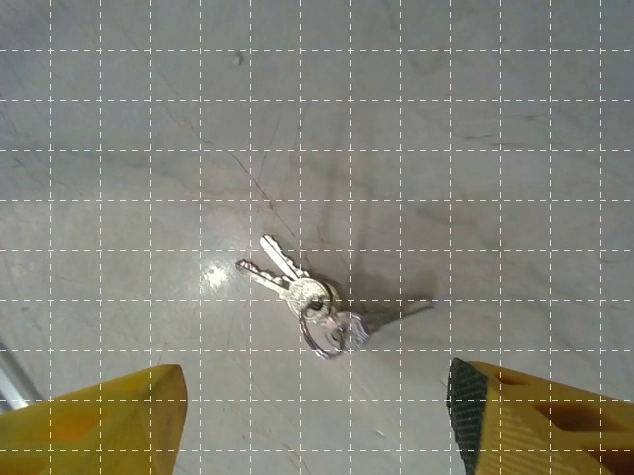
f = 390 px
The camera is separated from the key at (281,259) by 6 inches.
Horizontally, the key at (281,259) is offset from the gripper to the left.
